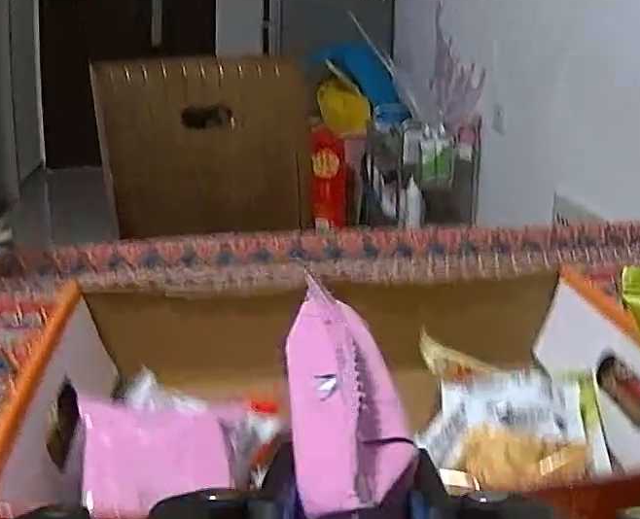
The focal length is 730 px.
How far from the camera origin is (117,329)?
0.457 meters

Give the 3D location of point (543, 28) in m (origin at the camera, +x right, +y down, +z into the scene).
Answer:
(0.564, -0.595, 1.736)

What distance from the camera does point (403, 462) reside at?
4.69 inches

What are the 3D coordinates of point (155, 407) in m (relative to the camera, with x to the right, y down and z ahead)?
(-0.077, 0.068, 0.327)

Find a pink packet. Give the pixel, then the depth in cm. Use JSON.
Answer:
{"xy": [343, 414], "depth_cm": 12.6}

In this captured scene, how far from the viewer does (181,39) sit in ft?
15.417

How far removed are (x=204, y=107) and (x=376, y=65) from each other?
1635 mm

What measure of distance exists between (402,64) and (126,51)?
240.3 centimetres

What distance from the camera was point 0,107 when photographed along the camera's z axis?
12.272 ft

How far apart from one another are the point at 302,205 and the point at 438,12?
151.3cm

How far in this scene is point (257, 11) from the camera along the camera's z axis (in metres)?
4.711

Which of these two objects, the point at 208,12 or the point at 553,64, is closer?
the point at 553,64

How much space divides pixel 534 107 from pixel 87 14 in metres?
3.642

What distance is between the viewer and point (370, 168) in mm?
2470

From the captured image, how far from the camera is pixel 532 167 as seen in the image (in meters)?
1.853

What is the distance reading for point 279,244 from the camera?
748mm

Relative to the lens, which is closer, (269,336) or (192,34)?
(269,336)

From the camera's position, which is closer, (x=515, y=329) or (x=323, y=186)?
(x=515, y=329)
